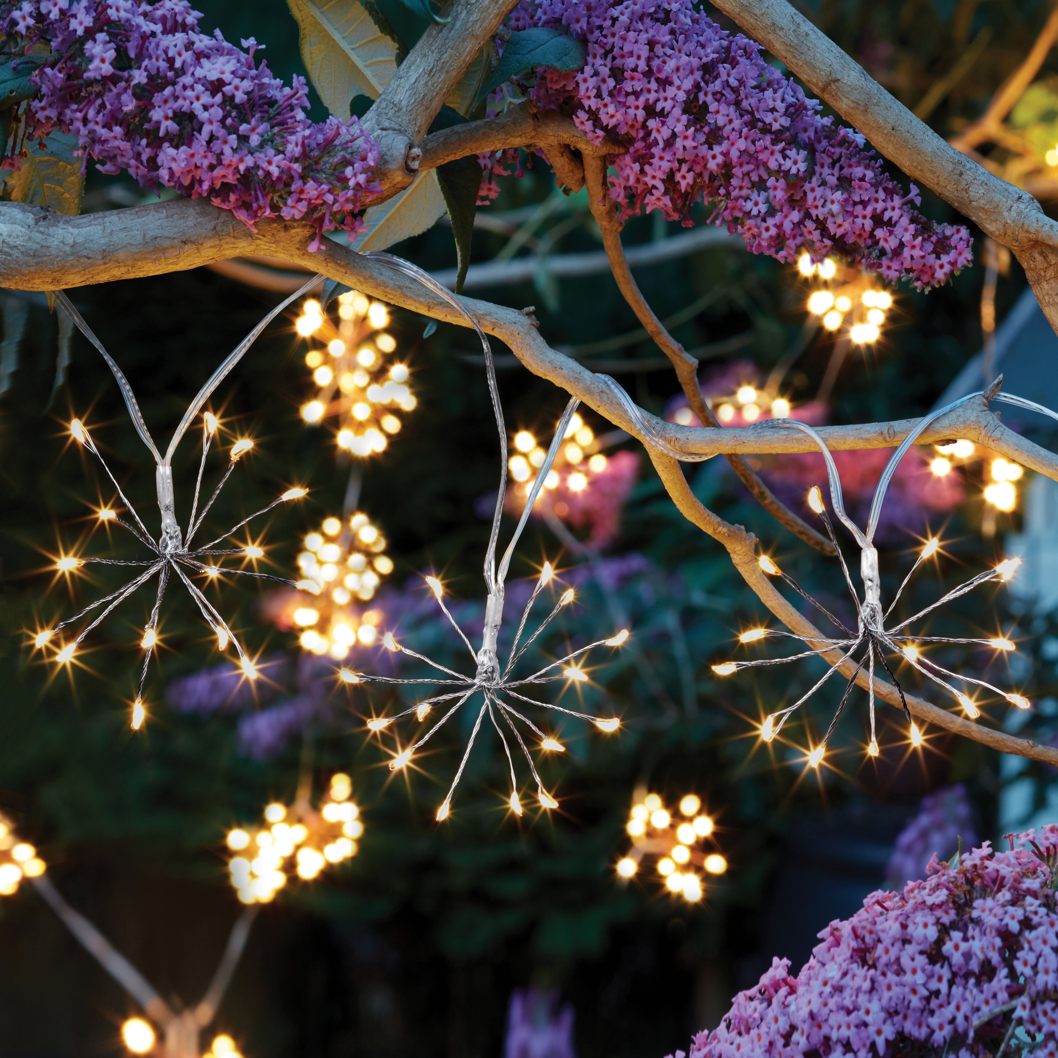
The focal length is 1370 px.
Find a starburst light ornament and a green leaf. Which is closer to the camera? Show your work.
Starburst light ornament: at (488, 659), depth ≈ 50.7 cm
Green leaf: at (459, 193), depth ≈ 55.9 cm
Comparison: 50.7 < 55.9
Closer to the camera: starburst light ornament
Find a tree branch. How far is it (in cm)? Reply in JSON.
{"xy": [676, 349], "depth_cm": 58.7}
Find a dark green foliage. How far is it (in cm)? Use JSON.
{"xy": [535, 55], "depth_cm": 50.2}
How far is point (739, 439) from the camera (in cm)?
49.8
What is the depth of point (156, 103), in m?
0.466
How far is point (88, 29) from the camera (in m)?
0.473
